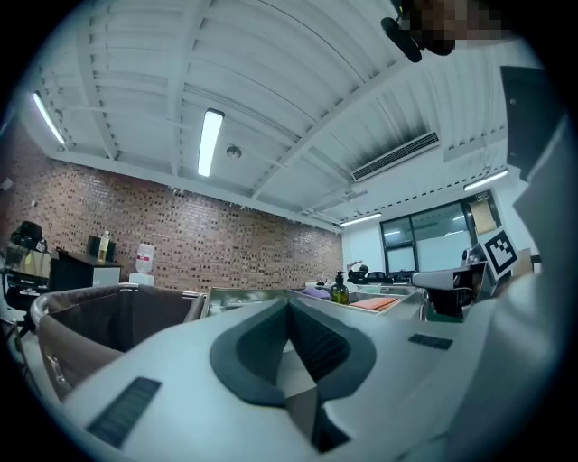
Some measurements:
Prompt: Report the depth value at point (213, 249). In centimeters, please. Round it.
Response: about 285 cm

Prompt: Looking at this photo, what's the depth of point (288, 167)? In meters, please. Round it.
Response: about 2.52 m

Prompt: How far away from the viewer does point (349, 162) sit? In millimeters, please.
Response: about 2619 mm

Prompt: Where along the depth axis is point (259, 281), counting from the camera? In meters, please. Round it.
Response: about 3.36 m

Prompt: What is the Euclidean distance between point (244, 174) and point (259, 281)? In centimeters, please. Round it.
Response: about 273 cm

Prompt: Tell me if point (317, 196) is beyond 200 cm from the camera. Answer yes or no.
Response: yes

